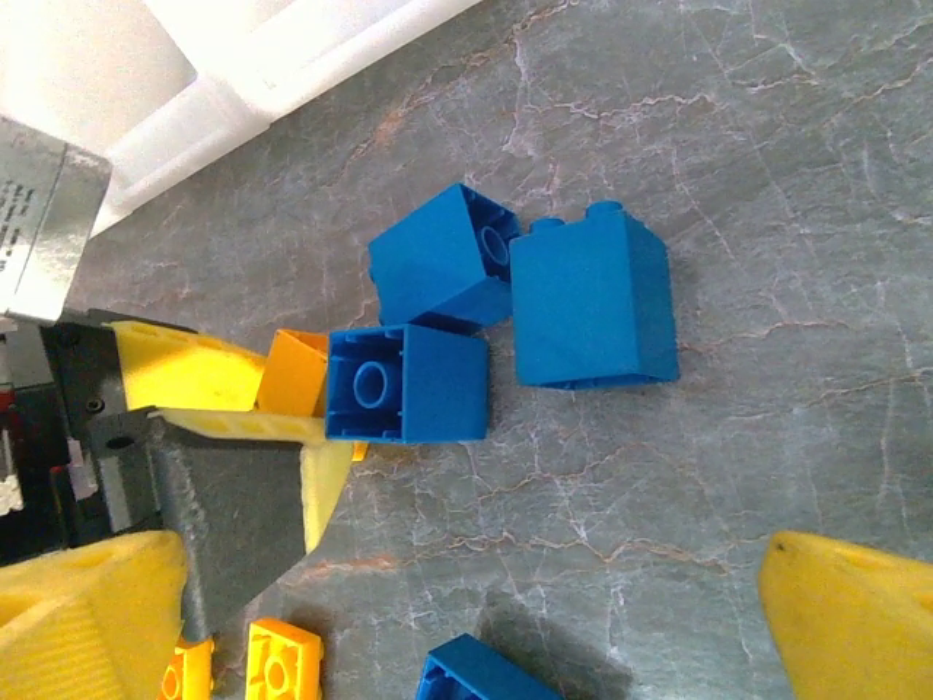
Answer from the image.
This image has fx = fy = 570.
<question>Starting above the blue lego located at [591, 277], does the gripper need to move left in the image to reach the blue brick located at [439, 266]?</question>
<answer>yes</answer>
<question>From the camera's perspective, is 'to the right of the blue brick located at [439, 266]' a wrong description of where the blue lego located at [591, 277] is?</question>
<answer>no</answer>
